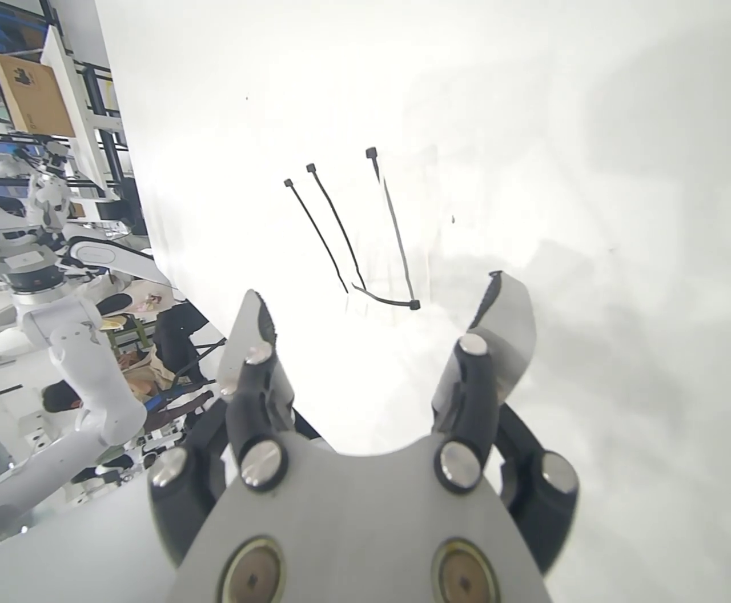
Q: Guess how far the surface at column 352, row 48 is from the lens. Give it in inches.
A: About 6.2 inches
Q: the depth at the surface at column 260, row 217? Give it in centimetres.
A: About 29.4 centimetres
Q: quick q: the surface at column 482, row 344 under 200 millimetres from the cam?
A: Yes
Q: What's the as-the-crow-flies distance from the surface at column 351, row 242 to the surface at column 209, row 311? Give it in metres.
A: About 0.468 metres
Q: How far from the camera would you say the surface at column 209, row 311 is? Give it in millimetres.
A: About 523 millimetres
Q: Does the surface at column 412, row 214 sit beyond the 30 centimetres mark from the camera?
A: No
